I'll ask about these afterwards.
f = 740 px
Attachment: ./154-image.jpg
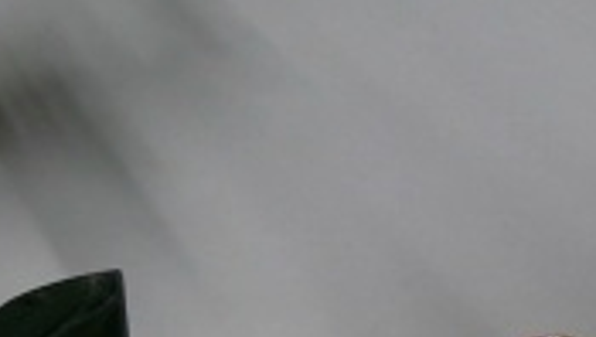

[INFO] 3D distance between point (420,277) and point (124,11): 0.220 m
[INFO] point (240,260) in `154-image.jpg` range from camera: 0.289 m
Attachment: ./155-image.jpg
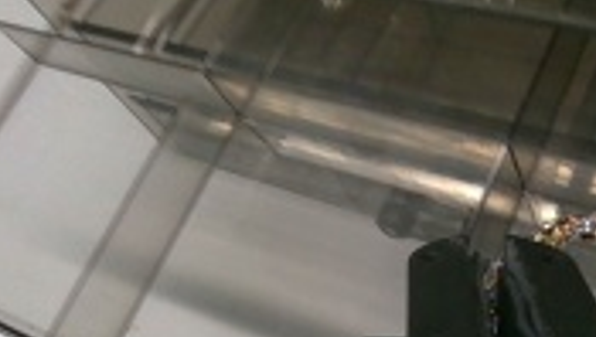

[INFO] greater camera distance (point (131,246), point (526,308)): point (131,246)
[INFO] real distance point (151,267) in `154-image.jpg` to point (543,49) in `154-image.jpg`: 0.183 m
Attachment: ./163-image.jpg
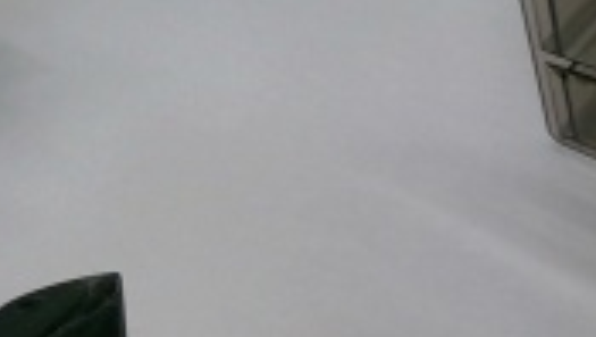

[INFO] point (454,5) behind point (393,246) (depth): 0.062 m
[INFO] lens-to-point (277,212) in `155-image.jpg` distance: 0.249 m
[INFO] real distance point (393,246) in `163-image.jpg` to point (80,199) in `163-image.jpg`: 0.145 m
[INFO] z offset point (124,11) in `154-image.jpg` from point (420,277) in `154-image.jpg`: 0.135 m
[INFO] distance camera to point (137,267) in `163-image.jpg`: 0.277 m
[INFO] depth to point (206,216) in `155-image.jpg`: 0.260 m
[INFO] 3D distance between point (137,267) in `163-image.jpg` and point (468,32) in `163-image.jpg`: 0.150 m
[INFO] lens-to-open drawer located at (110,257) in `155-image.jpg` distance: 0.268 m
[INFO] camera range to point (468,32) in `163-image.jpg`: 0.280 m
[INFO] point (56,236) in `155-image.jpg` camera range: 0.283 m
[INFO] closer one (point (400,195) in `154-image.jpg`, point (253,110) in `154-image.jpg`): point (400,195) in `154-image.jpg`
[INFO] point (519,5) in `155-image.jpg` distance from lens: 0.128 m
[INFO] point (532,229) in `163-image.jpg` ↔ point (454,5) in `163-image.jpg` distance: 0.115 m
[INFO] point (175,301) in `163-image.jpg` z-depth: 0.257 m
